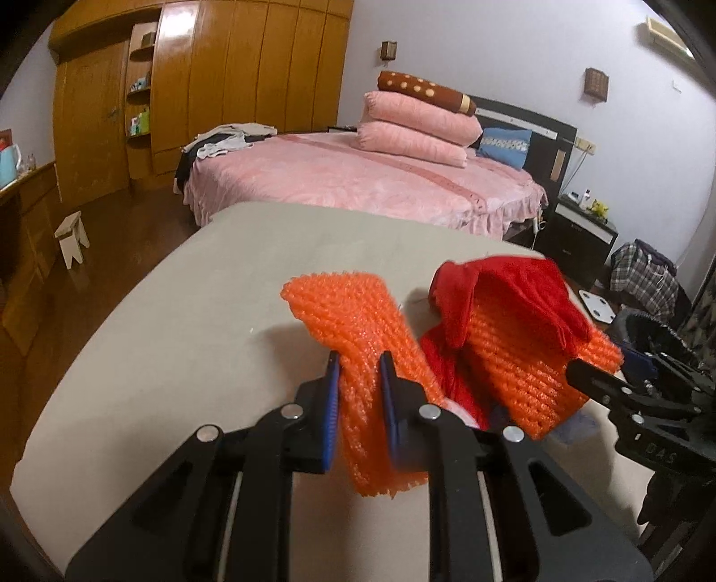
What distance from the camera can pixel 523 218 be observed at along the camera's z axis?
52.49 inches

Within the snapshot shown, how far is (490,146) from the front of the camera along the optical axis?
5.546ft

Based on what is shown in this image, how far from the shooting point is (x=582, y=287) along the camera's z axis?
1.448 metres

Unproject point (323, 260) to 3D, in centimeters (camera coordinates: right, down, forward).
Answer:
(-4.2, -3.9, 31.6)

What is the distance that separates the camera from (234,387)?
0.171 metres

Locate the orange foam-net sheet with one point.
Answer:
(358, 340)

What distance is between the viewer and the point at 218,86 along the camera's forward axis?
6.351 ft

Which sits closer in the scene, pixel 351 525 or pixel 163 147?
pixel 351 525

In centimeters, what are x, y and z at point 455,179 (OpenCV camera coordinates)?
(41.3, -49.6, 106.7)

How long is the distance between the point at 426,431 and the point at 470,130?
1.534 meters

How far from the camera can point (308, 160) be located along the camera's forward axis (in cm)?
96.5

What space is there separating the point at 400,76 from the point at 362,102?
205.9 cm

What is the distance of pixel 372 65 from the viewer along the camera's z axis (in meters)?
2.407

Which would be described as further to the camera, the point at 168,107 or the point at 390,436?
the point at 168,107

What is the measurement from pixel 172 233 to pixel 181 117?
1553 millimetres

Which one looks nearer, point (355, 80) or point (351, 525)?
point (351, 525)

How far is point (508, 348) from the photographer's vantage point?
0.168 metres

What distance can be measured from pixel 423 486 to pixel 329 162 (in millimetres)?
1038
